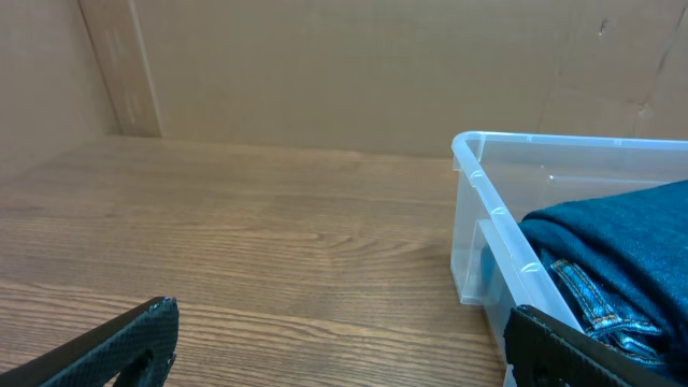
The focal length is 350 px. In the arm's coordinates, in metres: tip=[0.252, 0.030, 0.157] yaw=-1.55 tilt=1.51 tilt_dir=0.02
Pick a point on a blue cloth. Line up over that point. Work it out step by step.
Blue cloth: at (607, 241)
Going straight down, the gripper lands: below the picture
Error right in the picture ≈ 0.157 m
Error up in the picture ≈ 0.099 m
Picture right, in the arm's axes = (cos(yaw), sin(yaw)) = (cos(-1.55), sin(-1.55)) = (0.021, -1.000)
Picture up, in the arm's axes = (-sin(yaw), cos(yaw)) = (1.000, 0.021)
Move = error right × picture right + error up × picture up = 0.157 × (0.021, -1.000) + 0.099 × (1.000, 0.021) = (0.102, -0.155) m
Target = tip + move = (0.252, 0.030) + (0.102, -0.155) = (0.354, -0.125) m
Distance to move = √(0.102² + (-0.155)²) = 0.186 m
Lined up before moving (within 0.02 m)? 0.186 ≥ 0.02, so no
